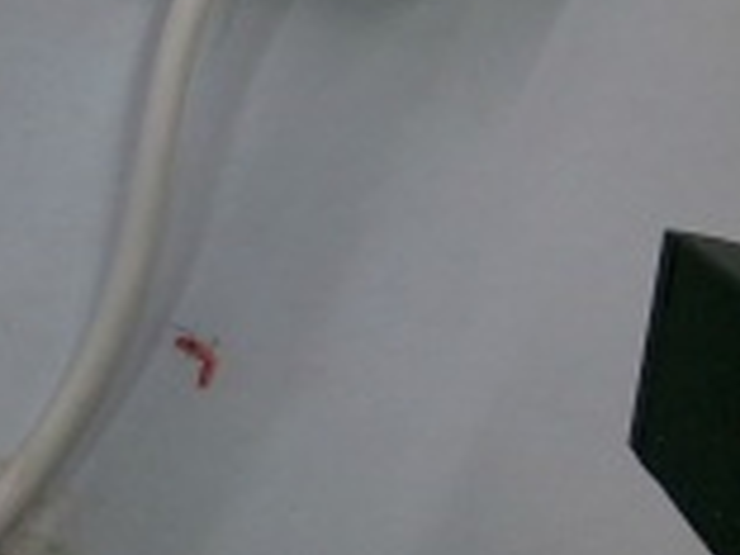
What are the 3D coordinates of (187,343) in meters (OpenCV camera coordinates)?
(-0.037, 0.013, 0.202)

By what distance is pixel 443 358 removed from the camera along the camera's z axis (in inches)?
8.36

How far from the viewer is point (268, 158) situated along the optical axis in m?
0.20

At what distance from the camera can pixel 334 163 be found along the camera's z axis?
0.677 feet

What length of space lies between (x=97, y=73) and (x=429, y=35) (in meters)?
0.07

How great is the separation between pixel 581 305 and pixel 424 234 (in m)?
0.04

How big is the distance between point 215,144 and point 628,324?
9.1cm

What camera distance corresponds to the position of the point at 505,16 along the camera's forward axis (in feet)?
0.70

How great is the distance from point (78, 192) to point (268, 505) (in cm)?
7.3

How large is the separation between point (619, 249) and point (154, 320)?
0.310 feet

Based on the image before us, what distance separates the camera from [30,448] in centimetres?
19.3

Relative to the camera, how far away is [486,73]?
0.21 metres

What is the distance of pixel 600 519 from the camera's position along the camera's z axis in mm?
220

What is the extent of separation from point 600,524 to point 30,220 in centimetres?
13.1

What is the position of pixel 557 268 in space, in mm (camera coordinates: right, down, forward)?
(36, -2, 216)

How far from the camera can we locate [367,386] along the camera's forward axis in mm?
210

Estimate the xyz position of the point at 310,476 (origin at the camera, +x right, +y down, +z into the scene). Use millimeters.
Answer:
(-13, 40, 208)

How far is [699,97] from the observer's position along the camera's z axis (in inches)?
8.69
